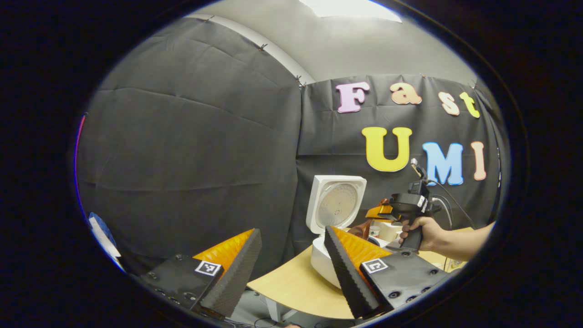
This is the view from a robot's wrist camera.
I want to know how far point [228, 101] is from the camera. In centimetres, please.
64.1 cm.

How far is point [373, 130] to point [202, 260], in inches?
42.8 in.

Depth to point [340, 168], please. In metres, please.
1.000 m.

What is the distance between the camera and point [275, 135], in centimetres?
100.4 cm.

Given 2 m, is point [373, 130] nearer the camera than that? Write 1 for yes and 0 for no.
1

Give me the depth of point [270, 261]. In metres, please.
0.904 m.

